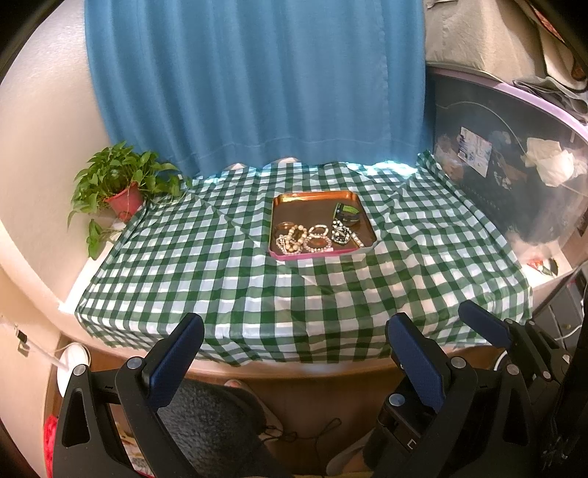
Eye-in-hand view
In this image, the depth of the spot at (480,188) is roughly 485 millimeters.
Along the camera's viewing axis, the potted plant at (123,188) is 616 millimeters out.
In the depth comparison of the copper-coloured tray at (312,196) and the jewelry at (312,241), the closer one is the jewelry.
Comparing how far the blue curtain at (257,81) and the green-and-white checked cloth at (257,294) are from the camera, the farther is the blue curtain.
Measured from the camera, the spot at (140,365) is 69 millimeters away.
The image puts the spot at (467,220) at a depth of 532 millimeters.
